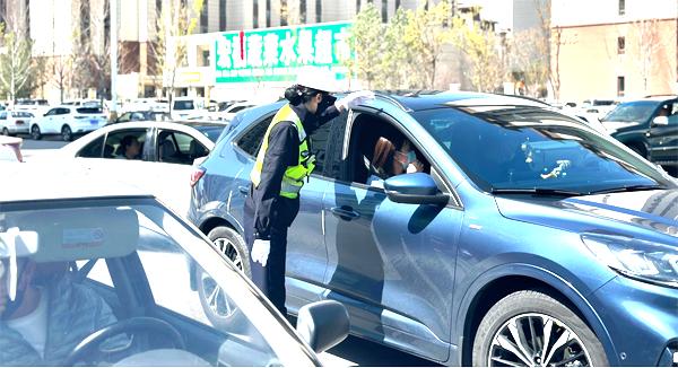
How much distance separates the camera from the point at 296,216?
6164 millimetres

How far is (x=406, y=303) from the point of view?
5332 millimetres

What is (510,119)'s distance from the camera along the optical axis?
586cm

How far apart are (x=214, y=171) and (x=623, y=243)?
361cm

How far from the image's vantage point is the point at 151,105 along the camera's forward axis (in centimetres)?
5906

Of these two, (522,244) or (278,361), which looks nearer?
(278,361)

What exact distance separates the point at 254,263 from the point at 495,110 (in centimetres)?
180

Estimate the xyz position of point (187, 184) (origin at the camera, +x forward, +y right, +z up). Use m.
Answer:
(10.27, -1.65, -0.01)

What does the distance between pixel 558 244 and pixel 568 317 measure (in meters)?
0.35

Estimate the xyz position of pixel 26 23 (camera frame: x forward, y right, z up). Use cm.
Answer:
(7588, -2511, 1294)

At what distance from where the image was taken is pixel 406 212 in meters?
5.40

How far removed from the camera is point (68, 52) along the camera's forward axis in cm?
7400

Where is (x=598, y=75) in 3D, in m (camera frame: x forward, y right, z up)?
(67.50, 18.54, 7.80)

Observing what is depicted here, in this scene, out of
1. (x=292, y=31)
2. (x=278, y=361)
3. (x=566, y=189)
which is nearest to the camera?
(x=278, y=361)

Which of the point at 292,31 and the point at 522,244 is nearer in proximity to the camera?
the point at 522,244

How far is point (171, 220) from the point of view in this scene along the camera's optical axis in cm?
354

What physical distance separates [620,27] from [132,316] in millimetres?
66565

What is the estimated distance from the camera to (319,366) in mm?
2934

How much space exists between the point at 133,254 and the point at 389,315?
7.32 feet

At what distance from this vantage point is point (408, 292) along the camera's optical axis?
17.4ft

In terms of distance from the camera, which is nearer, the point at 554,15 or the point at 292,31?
the point at 292,31

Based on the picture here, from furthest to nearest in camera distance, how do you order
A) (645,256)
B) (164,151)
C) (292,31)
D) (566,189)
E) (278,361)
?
(292,31) → (164,151) → (566,189) → (645,256) → (278,361)

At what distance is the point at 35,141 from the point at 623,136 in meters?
30.7
